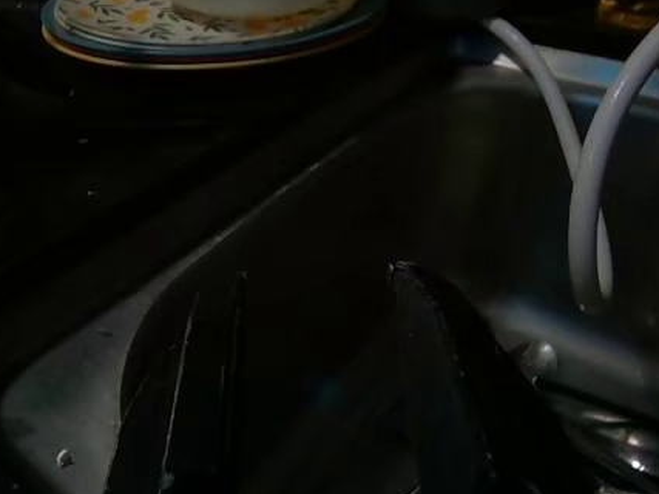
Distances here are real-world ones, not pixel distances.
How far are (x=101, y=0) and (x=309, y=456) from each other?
1.030 ft

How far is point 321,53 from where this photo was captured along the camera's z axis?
0.38 metres

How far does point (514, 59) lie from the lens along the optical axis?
42.6 centimetres

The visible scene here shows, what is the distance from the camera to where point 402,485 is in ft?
1.36

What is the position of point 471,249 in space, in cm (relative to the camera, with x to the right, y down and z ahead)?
(10.3, 0.0, 46.9)

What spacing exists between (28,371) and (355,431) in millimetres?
272

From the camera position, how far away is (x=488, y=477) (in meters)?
0.07

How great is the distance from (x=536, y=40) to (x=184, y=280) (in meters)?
0.30

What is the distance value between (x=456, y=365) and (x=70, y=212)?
0.621ft

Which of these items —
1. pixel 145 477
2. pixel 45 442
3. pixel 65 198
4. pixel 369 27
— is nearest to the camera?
pixel 145 477

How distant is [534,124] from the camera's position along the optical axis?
16.30 inches

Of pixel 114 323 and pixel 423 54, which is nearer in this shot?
pixel 114 323

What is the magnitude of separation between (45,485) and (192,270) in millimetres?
116

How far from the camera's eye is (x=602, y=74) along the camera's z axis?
404 millimetres

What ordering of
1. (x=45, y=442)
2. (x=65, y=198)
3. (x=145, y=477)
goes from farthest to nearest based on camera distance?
(x=65, y=198)
(x=45, y=442)
(x=145, y=477)

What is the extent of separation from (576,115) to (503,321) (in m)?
0.17

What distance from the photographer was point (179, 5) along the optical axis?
0.36m

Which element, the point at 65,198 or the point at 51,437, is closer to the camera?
the point at 51,437

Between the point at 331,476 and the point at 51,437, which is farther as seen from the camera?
the point at 331,476

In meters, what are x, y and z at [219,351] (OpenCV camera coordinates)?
(-0.014, 0.013, 0.082)

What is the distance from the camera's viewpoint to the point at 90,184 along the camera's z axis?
247 millimetres

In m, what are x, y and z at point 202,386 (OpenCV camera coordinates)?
(-0.015, 0.017, 0.076)

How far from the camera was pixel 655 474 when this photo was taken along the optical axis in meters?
0.42
